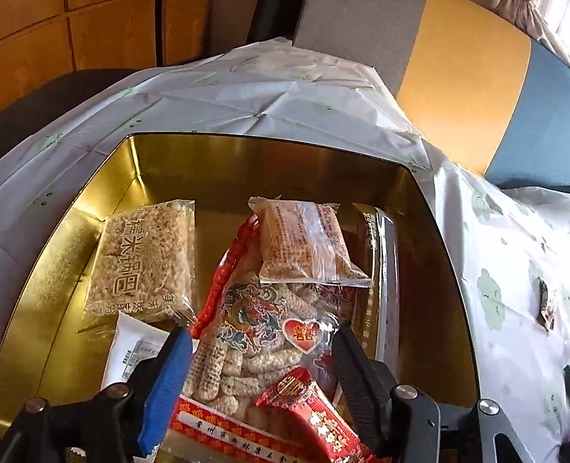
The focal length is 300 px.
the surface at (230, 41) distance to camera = 114.5 cm
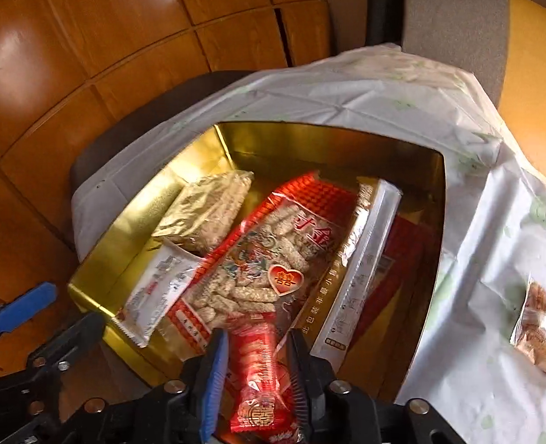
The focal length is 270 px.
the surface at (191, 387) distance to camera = 7.2 cm
